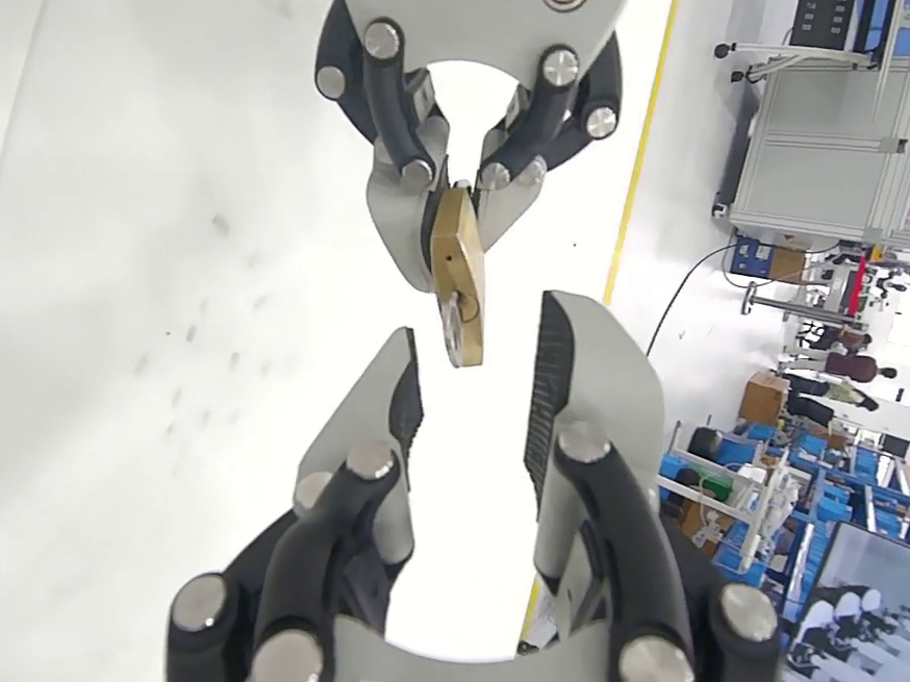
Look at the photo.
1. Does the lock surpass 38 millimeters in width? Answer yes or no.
No
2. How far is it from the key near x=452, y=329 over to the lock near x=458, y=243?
Approximately 27 millimeters
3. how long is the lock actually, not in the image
Approximately 53 millimeters
